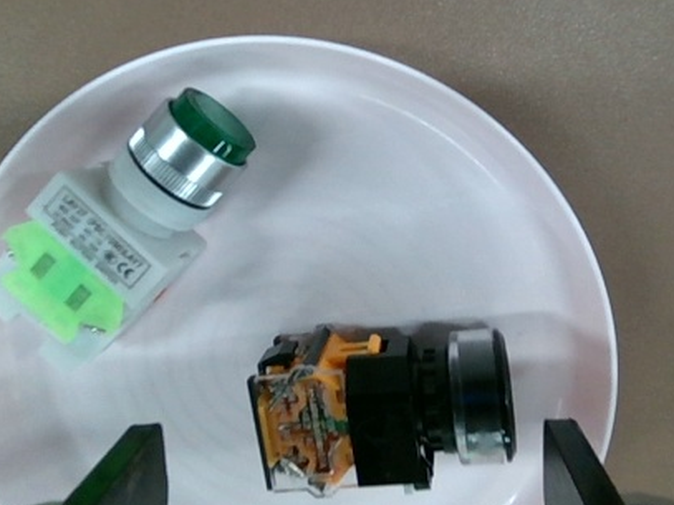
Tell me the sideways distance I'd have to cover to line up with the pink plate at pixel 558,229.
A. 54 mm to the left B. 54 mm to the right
B
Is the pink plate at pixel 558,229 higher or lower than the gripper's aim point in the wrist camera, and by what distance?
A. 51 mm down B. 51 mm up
B
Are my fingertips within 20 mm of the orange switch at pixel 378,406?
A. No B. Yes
B
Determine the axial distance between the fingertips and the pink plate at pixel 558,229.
13 mm.
